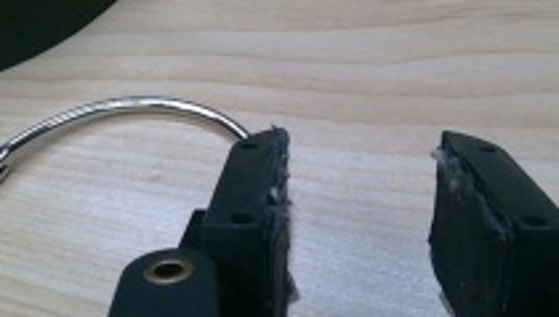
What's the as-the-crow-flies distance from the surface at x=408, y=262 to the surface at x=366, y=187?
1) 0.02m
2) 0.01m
1
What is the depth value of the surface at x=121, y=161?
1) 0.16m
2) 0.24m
1
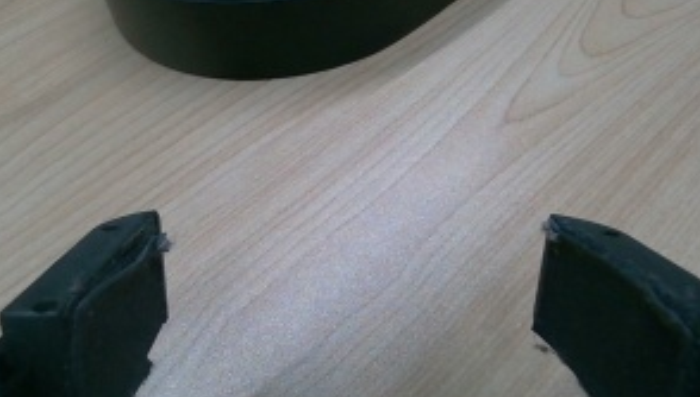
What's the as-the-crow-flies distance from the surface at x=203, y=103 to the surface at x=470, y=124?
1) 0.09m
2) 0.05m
1
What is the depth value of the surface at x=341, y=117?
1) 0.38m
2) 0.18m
2
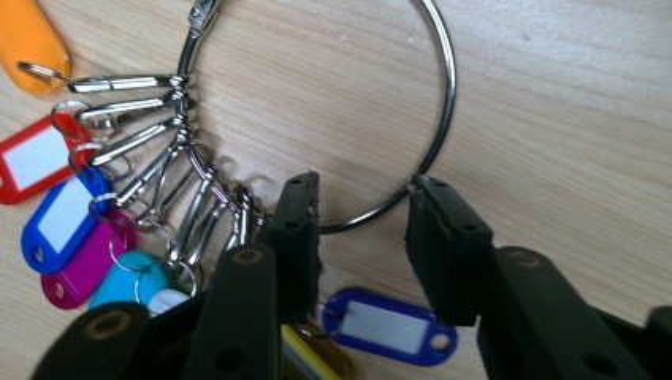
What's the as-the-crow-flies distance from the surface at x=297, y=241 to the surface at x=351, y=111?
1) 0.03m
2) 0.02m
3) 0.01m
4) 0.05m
4
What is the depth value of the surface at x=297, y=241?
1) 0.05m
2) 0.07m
2
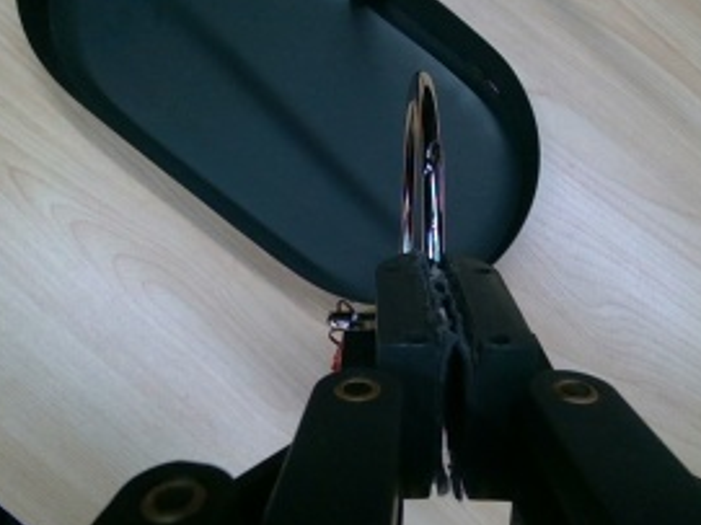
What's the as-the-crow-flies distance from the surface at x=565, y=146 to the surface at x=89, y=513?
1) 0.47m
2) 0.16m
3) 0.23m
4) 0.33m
4
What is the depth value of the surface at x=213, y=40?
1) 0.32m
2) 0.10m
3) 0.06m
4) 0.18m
1
